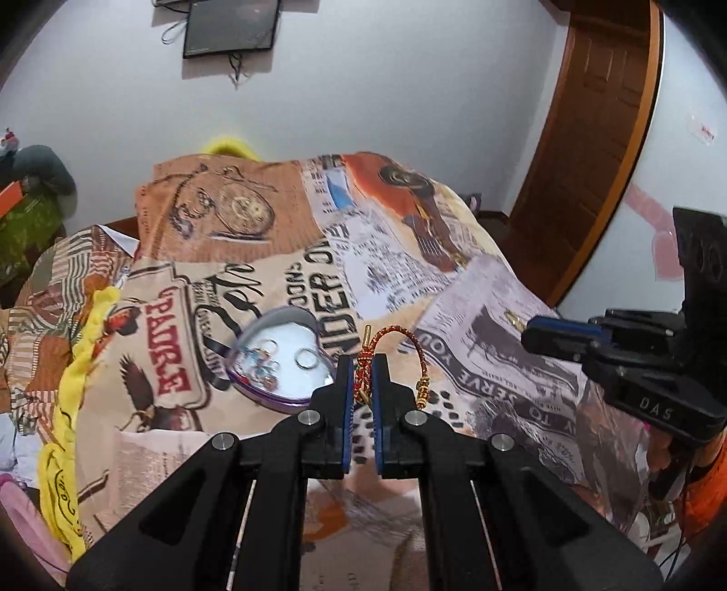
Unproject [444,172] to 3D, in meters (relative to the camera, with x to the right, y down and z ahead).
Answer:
(0.523, -0.793, 1.661)

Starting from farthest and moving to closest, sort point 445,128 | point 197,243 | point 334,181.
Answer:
point 445,128
point 334,181
point 197,243

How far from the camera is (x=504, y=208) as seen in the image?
210.9 centimetres

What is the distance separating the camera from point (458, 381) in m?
0.245

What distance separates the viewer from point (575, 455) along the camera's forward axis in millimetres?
158

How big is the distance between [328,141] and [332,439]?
146.4cm

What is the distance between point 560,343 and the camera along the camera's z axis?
13.2 centimetres

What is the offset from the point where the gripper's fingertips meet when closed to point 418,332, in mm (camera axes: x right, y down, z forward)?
(56, 6, 152)

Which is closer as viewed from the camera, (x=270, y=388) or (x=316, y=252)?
(x=270, y=388)

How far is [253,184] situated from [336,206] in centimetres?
20.5

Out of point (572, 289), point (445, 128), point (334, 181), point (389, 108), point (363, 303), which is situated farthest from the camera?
point (445, 128)

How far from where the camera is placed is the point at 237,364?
22.6 centimetres

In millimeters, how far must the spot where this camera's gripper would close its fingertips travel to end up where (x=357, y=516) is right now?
116

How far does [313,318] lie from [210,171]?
446mm

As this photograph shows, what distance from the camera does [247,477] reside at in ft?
0.202

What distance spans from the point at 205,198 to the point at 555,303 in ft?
4.878

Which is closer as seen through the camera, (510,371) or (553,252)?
(510,371)

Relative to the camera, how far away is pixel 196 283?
31.8 centimetres

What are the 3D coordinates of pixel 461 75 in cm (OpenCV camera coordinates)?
(56.8, -126.8, 118.6)

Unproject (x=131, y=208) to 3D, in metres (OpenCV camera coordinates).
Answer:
(-1.208, -0.437, 1.017)

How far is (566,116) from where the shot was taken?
1.283 meters

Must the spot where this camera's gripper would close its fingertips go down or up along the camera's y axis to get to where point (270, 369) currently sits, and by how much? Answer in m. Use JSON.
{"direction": "down", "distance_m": 0.035}

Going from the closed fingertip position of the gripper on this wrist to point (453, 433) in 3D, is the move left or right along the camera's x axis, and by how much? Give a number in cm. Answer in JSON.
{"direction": "right", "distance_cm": 2.6}

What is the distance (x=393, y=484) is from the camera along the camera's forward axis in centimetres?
16.1

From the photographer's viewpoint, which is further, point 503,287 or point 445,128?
point 445,128

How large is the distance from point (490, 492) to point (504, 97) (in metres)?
2.091

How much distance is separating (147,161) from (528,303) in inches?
61.04
